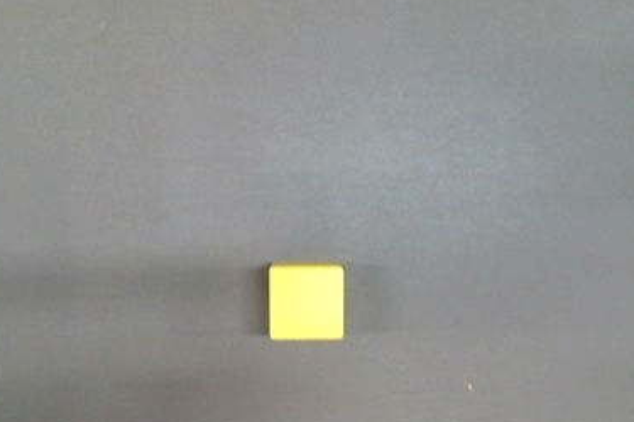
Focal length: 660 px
What's the actual width across the yellow block?
Answer: Approximately 49 mm.
